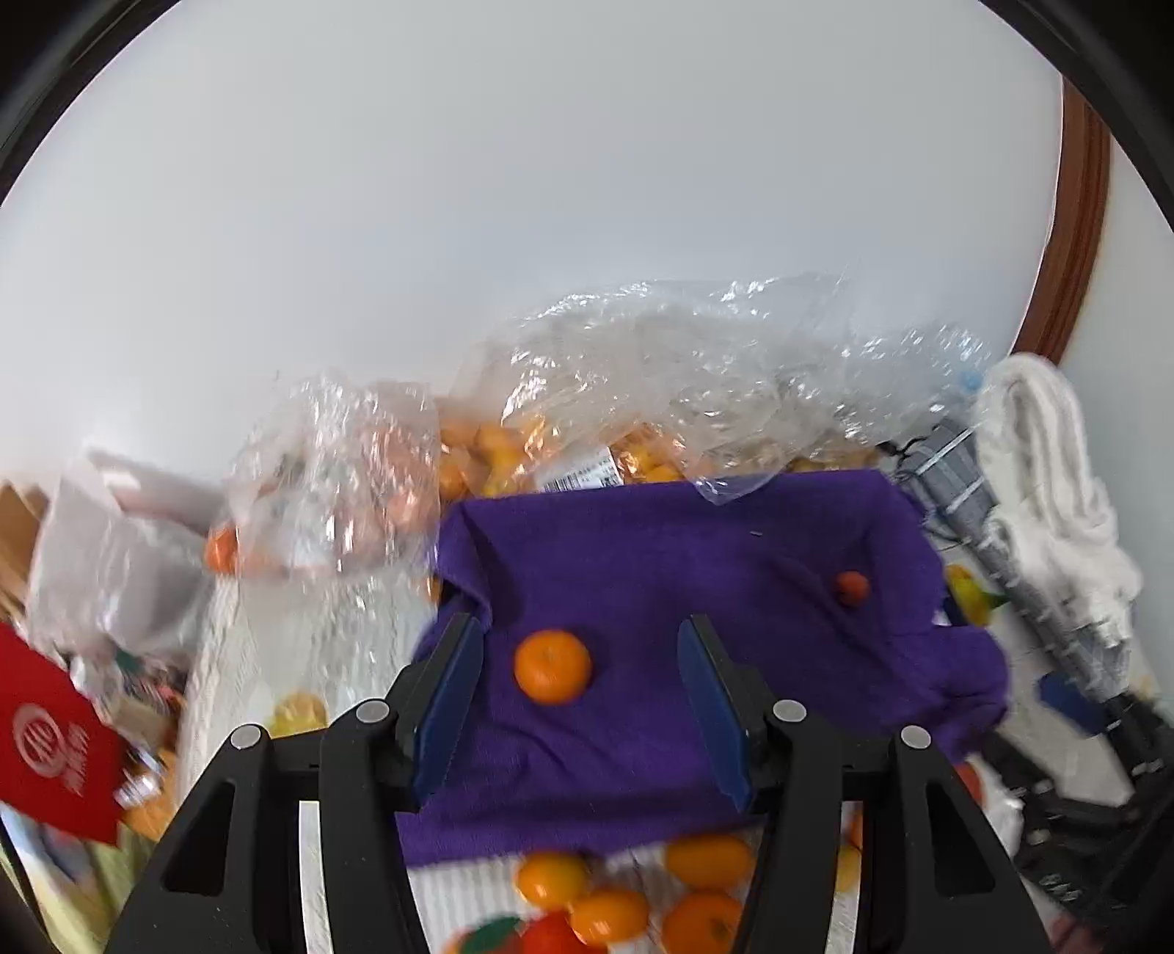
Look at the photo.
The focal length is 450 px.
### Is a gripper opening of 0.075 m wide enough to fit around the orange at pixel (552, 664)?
yes

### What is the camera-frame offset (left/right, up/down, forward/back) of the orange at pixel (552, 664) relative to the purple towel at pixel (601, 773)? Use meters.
left: 0.025 / up: 0.055 / forward: 0.018

